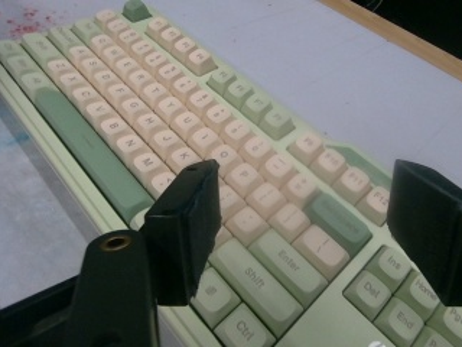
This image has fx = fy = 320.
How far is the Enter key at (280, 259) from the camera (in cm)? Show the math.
Physical span ~ 3.9 cm
Edges: (260, 239), (316, 295)
Span in pixels = sqrt((316 - 260)**2 + (295 - 239)**2) = 79 px
Distance = focal length * physical span / span in pixels = 320 * 3.9 / 79 = 15.8 cm
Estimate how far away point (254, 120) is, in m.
0.217
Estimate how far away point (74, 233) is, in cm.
18.0
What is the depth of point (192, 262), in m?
0.075
